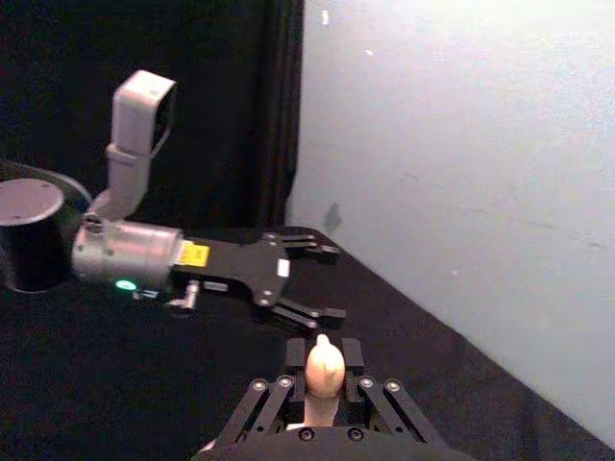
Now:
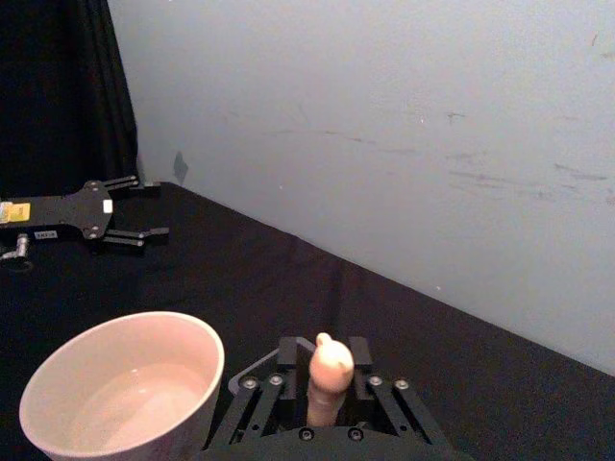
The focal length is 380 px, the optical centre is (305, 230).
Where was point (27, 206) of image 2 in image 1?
[205, 249]
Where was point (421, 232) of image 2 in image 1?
out of view
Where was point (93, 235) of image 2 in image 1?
[264, 302]
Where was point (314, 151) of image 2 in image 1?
[517, 242]
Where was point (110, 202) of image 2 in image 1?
[286, 263]
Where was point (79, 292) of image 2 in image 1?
[220, 341]
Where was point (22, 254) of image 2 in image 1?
[190, 305]
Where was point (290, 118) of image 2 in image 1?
[491, 197]
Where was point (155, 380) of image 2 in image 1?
out of view
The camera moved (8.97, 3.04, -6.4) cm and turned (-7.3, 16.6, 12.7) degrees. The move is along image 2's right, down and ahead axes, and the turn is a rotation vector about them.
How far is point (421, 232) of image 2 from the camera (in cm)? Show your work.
In image 1: out of view, so can't triangulate
Depth ≈ 46.1 cm
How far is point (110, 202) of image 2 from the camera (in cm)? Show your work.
In image 1: (286, 263)
Lens distortion: small
With the camera's turn undone = (286, 263) rotated by (7.3, -16.6, -12.7) degrees = (175, 231)
Shift in x = 175 − 110 = 65 px
Pixels from centre = 175 − 305 = -130 px
Depth = (focal length × move right − pixels from centre × move ahead) ÷ shift = (380 × 8.97 − (-130) × (-6.4)) ÷ 65 = (3408.6 − 832) ÷ 65 = 2576.6 ÷ 65 = 39.6 cm
